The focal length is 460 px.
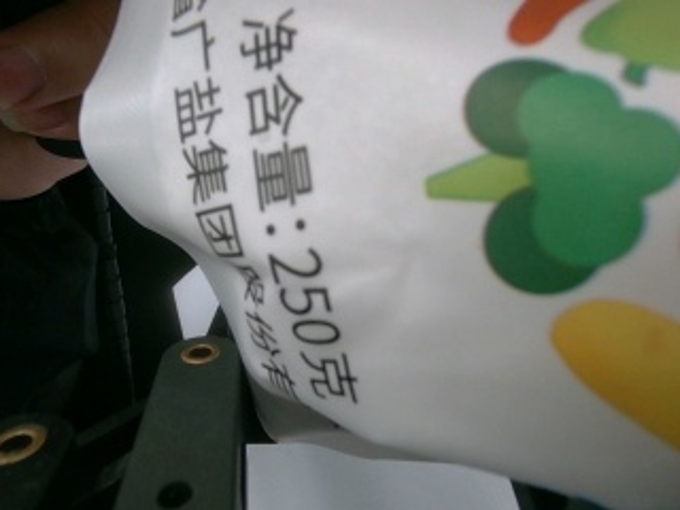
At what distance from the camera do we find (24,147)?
134 mm

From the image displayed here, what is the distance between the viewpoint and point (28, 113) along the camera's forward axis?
11.7 centimetres

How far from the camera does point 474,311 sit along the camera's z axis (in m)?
0.053

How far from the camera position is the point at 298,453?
22.0cm

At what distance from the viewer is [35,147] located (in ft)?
0.445

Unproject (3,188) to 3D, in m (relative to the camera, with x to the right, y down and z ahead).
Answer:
(-0.104, -0.021, 0.137)

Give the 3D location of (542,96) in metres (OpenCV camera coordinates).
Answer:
(0.020, -0.016, 0.047)

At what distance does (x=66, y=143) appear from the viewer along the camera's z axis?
134 mm

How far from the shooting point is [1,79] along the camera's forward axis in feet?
0.342

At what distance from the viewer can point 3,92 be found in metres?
0.106

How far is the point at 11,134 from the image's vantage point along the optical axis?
0.131m
